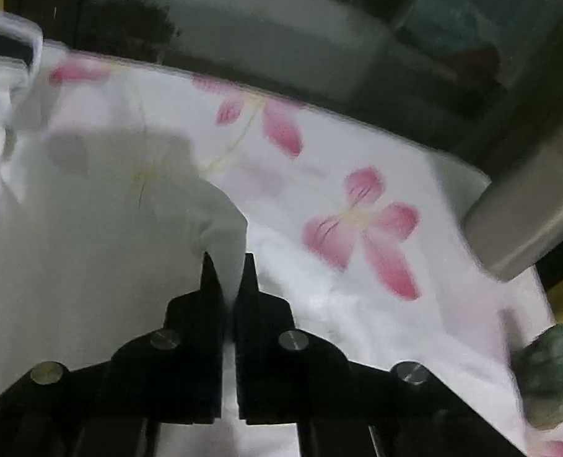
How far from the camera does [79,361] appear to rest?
0.14m

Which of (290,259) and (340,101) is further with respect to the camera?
(340,101)

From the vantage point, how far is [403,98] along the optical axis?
24.74 inches

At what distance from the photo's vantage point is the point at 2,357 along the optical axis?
0.404 feet

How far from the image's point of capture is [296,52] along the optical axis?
52.1 centimetres

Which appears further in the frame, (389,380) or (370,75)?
(370,75)

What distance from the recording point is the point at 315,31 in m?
0.50

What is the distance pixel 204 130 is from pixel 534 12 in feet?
2.23

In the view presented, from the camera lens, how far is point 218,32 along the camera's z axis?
0.47 meters

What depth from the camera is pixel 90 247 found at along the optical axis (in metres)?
0.18

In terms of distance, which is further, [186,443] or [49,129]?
[49,129]

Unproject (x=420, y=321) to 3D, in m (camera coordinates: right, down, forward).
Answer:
(0.090, 0.061, 0.231)

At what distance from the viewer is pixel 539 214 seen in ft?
0.75

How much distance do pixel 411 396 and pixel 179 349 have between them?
0.05 meters

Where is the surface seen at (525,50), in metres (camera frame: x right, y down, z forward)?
(0.497, -0.317, 0.579)

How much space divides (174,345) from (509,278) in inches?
11.89

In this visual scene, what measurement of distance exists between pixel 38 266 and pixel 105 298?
38 mm
